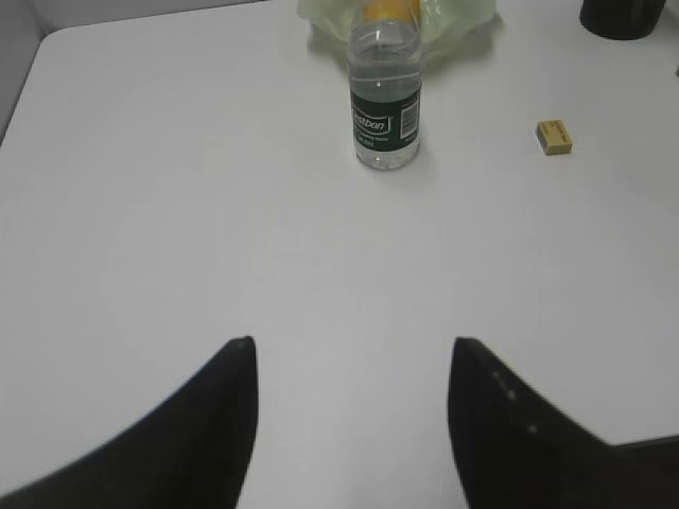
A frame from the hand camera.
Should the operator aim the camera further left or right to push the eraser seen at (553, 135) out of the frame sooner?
left
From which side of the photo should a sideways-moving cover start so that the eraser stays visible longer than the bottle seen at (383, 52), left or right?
left
